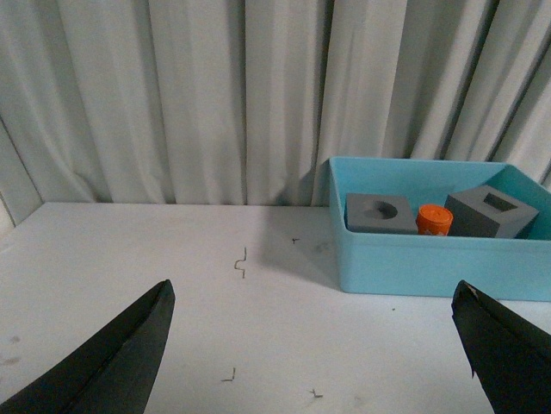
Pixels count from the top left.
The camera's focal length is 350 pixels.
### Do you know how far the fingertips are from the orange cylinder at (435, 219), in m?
Roughly 0.431 m.

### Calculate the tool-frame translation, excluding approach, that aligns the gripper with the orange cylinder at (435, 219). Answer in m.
You'd move 0.214 m right and 0.178 m down.

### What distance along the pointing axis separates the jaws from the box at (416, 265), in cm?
I'd say 25.9 cm.

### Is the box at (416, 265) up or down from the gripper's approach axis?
Move down.

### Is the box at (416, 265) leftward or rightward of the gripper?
right

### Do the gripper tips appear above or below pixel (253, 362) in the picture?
The gripper tips appear above pixel (253, 362) in the picture.

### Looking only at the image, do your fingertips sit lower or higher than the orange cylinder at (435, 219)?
The fingertips are lower in the image.

